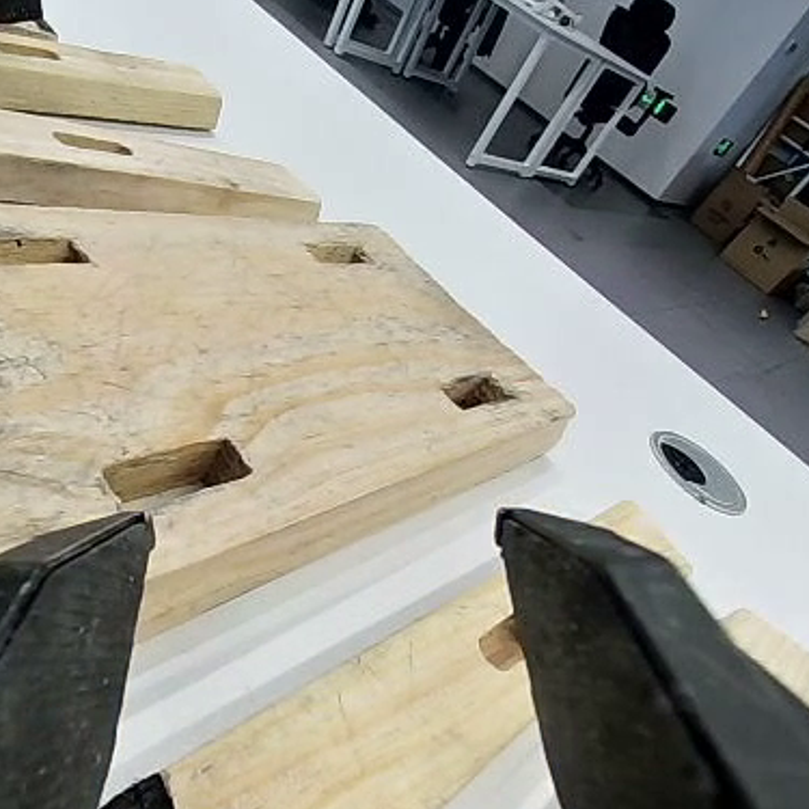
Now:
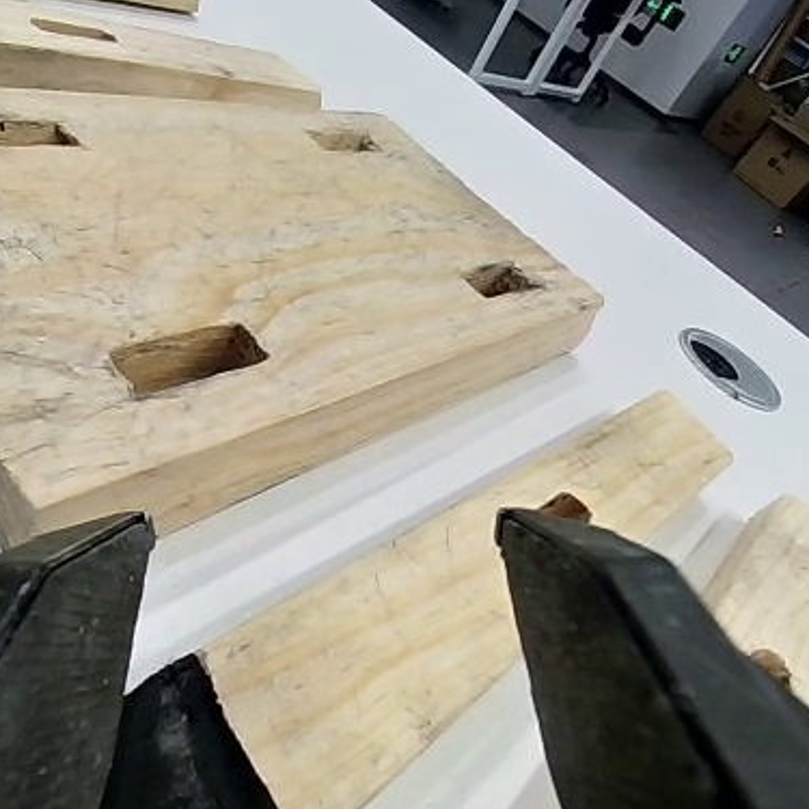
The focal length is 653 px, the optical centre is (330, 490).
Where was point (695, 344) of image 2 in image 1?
[665, 447]
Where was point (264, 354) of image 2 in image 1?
[247, 469]
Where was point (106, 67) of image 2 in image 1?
[121, 179]
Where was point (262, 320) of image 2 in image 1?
[248, 435]
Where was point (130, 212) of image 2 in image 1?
[132, 329]
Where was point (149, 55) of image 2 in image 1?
[162, 168]
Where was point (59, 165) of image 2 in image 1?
[69, 282]
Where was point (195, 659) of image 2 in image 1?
[159, 779]
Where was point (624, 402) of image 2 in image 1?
[594, 505]
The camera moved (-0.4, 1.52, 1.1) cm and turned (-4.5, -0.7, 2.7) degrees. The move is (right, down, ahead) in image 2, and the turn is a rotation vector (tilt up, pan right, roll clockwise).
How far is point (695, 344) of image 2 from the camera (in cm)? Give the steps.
Same point in image 1: (665, 447)
Lens distortion: small
Without the rotation = (665, 447) rotated by (4.5, 0.7, -2.7) degrees = (675, 378)
Shift in y = 378 - 344 = 34 px
Pixels from centre = 378 - 490 = -112 px
Depth = (focal length · move down - pixels from centre · move ahead) / shift = (653 · 1.52 - (-112) · 1.1) / 34 = (992.56 - (-123.2)) / 34 = 1115.76 / 34 = 32.8 cm
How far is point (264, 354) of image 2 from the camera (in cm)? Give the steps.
Same point in image 1: (247, 469)
Lens distortion: small
Without the rotation = (247, 469) rotated by (4.5, 0.7, -2.7) degrees = (253, 421)
Shift in y = 421 - 354 = 67 px
Pixels from centre = 421 - 490 = -69 px
Depth = (focal length · move down - pixels from centre · move ahead) / shift = (653 · 1.52 - (-69) · 1.1) / 67 = (992.56 - (-75.9)) / 67 = 1068.46 / 67 = 15.9 cm
